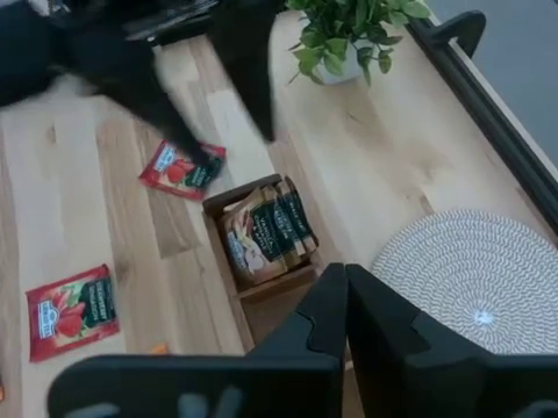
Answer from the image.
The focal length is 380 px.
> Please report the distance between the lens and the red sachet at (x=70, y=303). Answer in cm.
33.3
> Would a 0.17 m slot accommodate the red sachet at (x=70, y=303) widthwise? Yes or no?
yes
